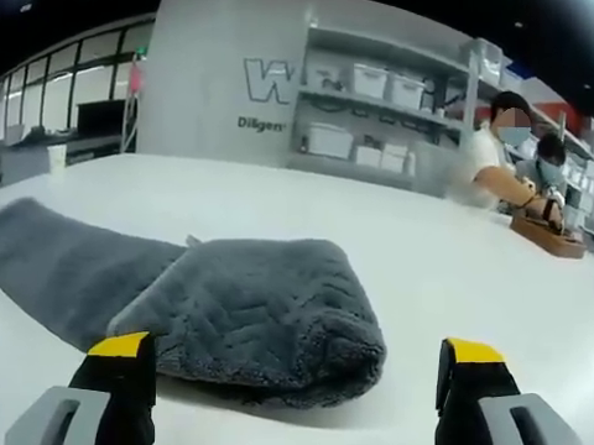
Q1. Camera-to-spot at (x=102, y=148) range (centimetres)?
A1. Approx. 209 cm.

Q2. Distance of the spot at (x=474, y=48) relative to the spot at (x=482, y=88) (centimetres)?
A2. Approx. 42 cm.

Q3. dist the spot at (x=218, y=59) to the spot at (x=460, y=171) (centimetres)?
A3. Approx. 243 cm.

Q4. Ranking the spot at (x=460, y=171) and the spot at (x=218, y=59) by distance from the camera, which comes out farther?
A4. The spot at (x=218, y=59).

